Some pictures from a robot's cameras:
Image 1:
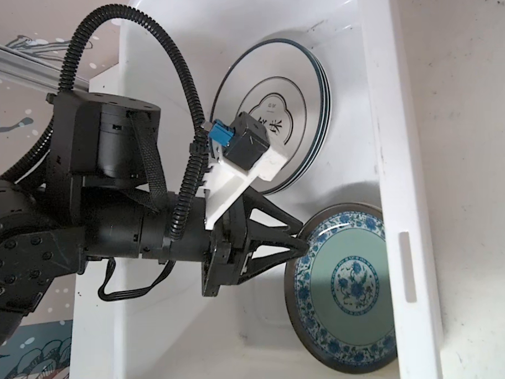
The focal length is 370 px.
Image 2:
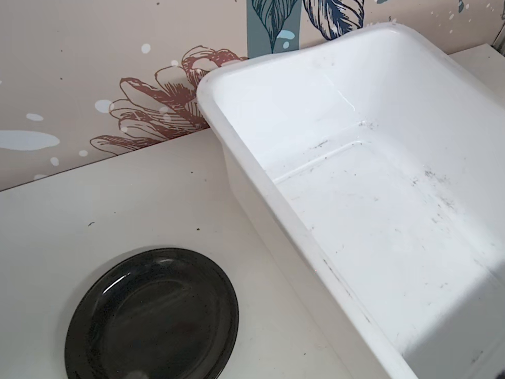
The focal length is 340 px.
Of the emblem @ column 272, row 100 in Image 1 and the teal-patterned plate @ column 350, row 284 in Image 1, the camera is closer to the teal-patterned plate.
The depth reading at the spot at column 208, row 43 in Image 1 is 50.9 cm.
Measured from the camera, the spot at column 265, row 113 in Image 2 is 42.3 cm away.
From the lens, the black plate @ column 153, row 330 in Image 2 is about 36.2 cm away.
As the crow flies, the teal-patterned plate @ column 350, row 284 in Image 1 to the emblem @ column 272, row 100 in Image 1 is 22.8 cm.
